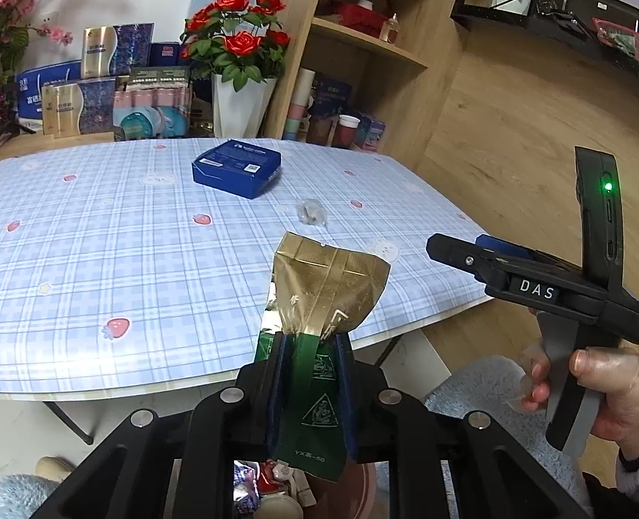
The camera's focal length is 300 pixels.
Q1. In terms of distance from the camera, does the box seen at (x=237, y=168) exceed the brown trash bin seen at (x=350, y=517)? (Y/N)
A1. Y.

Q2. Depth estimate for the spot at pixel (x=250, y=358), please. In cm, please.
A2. 27.2 cm.

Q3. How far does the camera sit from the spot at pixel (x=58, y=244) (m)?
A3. 0.279 m.

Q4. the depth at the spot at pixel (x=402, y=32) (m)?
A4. 0.795 m.

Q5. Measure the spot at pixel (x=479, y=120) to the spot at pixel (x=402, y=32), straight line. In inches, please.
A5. 16.5 in.

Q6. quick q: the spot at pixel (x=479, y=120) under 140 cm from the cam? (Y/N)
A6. Y.

